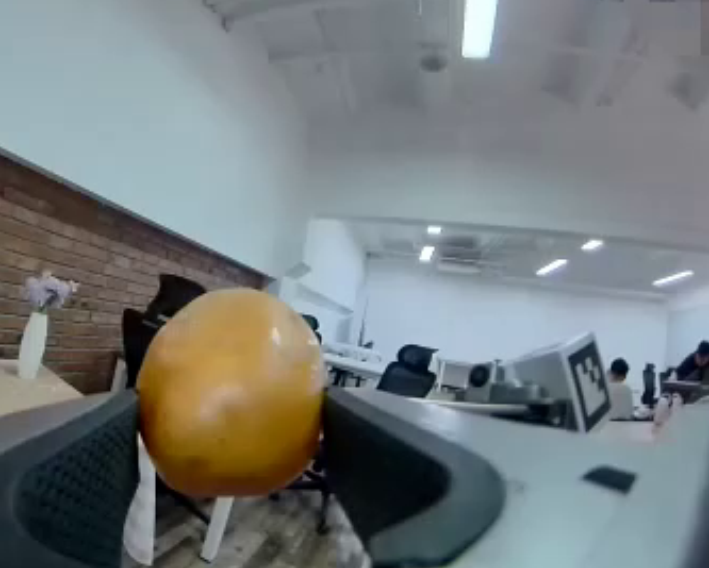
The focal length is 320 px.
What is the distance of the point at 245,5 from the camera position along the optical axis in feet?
4.841

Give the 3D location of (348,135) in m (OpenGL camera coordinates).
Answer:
(-0.001, 1.490, -3.107)

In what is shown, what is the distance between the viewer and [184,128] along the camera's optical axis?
1.362m

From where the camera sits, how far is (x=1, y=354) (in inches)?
28.07

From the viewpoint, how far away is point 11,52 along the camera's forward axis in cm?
44.1

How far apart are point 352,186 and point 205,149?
1.678m

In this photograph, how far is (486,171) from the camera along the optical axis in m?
2.816

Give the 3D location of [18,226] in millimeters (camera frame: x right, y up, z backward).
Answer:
(-1166, 167, -712)

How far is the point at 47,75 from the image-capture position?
59.4 cm

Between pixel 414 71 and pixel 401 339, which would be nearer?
pixel 414 71

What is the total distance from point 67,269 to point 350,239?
5.484m

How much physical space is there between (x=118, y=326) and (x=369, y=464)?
5.540 feet

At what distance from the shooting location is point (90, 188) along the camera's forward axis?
893mm

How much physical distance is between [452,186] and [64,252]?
9.472 ft

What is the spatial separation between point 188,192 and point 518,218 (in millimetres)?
2574

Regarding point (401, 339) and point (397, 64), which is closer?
point (397, 64)

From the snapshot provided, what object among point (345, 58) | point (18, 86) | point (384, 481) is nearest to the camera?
point (384, 481)

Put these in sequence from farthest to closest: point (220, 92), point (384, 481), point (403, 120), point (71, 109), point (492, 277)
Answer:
point (492, 277) > point (403, 120) > point (220, 92) > point (71, 109) > point (384, 481)

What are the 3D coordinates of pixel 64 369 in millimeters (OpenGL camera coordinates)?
(-1201, -437, -1018)

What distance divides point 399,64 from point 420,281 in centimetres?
480.7

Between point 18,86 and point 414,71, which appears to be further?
point 414,71

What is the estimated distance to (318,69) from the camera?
2385mm

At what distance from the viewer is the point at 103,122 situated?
88.0 cm
